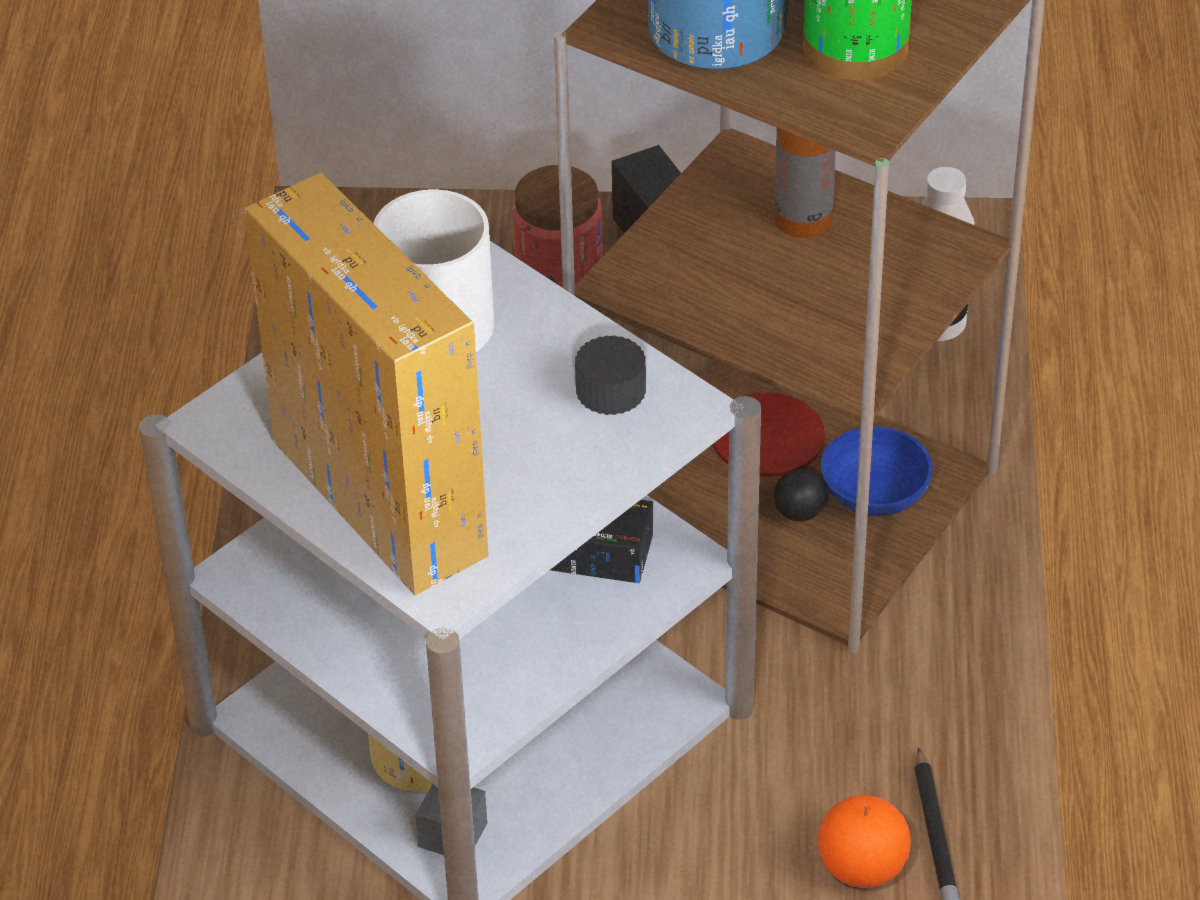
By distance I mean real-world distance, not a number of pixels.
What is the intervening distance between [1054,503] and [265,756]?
4.633ft

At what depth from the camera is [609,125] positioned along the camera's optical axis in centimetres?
280.1

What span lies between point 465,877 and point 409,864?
0.10 meters

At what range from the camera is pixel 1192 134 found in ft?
12.93

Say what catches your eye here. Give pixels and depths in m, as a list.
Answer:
- marker [935,829]: 2.263 m
- bowl [889,470]: 2.506 m

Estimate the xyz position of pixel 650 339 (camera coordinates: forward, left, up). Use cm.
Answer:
(262.7, -4.1, 8.9)

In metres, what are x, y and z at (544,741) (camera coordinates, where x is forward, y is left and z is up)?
(2.325, 0.040, -0.208)

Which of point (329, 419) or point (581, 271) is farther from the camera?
point (581, 271)

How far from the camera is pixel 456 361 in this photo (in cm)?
191.2

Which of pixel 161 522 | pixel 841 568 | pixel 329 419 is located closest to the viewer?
pixel 329 419

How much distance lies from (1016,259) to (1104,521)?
1.19m

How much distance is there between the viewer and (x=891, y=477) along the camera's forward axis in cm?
250.2

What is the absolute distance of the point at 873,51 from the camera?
2098mm

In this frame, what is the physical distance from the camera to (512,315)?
220.0cm

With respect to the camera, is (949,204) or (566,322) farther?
(949,204)

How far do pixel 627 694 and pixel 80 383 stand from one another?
1.47m

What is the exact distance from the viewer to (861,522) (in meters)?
2.29

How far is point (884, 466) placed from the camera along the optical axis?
2508 mm
